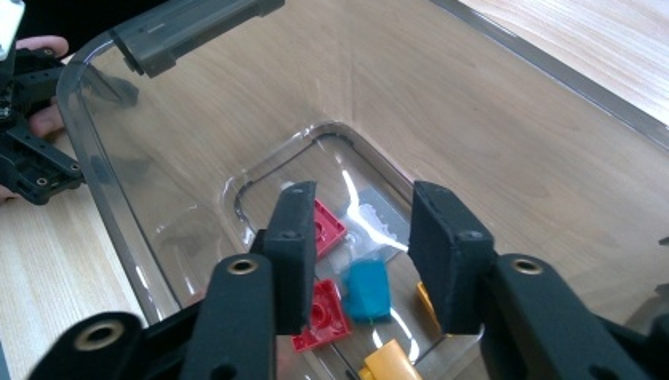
farther of the spot at (460, 52) and the spot at (399, 244) = the spot at (399, 244)
nearer of the spot at (335, 230) and the spot at (541, 121) = the spot at (541, 121)
the spot at (357, 79)/the spot at (205, 50) closer to camera = the spot at (205, 50)
